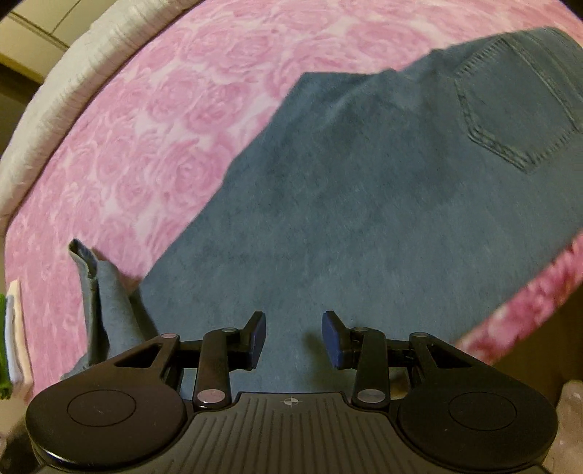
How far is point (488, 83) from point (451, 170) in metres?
0.101

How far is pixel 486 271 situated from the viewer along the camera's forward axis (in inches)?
6.10

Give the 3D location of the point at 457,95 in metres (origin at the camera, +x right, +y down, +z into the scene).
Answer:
(0.139, -0.129, 0.165)

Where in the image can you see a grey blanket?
[316,200]

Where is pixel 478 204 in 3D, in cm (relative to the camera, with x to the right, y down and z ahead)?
(13.7, -3.5, 16.0)

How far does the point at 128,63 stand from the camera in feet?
1.388

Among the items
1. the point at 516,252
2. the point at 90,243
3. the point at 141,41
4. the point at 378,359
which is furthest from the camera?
the point at 141,41

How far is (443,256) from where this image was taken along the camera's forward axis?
0.166 metres

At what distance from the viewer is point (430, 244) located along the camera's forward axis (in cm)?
16.9

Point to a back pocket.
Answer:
[517, 109]

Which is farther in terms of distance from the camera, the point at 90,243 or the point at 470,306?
the point at 90,243

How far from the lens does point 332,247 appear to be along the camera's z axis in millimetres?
194

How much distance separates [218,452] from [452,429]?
4.8 cm

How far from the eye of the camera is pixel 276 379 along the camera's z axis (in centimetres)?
19.6

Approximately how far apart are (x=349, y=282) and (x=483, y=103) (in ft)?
0.613

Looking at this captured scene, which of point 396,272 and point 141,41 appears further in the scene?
point 141,41

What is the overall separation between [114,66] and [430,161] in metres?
0.723

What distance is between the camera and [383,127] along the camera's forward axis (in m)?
0.188

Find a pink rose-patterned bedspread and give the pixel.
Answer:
[145, 127]

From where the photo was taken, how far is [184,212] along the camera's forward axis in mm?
263
